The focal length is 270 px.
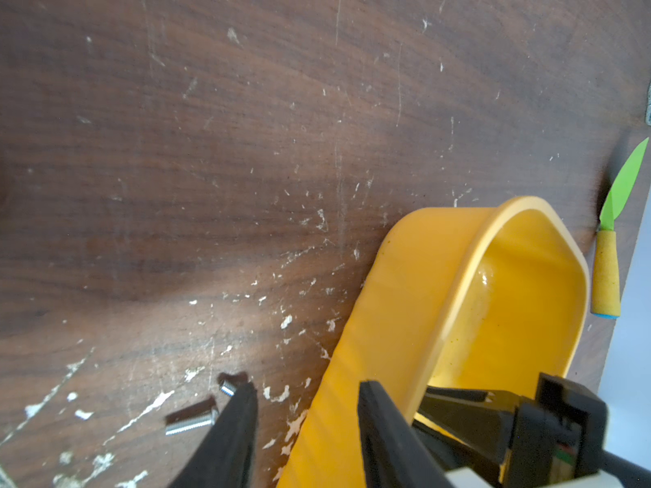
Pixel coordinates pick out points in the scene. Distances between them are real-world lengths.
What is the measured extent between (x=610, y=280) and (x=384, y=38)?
0.413 m

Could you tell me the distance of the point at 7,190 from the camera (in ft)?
0.269

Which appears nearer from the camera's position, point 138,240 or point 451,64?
point 138,240

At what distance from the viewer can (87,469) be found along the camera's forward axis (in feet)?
0.360

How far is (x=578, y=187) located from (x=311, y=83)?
349mm

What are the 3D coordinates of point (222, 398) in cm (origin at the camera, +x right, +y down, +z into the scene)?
(-5.3, 7.4, 13.8)

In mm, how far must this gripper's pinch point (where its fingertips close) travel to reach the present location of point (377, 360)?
52

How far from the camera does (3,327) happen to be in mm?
87

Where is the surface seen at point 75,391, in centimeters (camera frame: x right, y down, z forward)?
(-10.0, 5.5, 10.2)

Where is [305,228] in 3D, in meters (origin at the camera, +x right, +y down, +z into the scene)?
(-0.011, -0.008, 0.147)

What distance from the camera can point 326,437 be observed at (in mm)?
147

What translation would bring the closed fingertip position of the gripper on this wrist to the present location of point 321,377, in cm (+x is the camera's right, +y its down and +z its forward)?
(0.5, 2.8, 7.6)

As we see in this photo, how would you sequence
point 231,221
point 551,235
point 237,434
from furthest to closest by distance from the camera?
point 551,235 > point 231,221 > point 237,434

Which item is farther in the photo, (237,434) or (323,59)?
(323,59)

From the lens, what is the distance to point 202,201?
0.379 feet

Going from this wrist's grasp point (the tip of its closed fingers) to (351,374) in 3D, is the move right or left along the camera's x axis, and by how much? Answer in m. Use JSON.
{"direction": "right", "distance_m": 0.021}

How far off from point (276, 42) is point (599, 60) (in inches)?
14.29

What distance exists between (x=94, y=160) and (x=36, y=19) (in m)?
0.041

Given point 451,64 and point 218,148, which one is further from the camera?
point 451,64

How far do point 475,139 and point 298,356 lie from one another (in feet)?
0.628

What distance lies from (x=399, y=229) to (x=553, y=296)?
5.24 inches

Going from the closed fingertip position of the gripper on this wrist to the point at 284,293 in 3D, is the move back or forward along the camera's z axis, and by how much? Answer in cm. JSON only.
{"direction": "forward", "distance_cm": 5.1}

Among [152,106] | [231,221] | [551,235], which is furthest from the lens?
[551,235]

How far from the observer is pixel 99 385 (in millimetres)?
106

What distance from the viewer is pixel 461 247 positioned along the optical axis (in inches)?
4.91

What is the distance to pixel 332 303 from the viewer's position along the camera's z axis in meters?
0.166

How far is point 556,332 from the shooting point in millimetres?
210
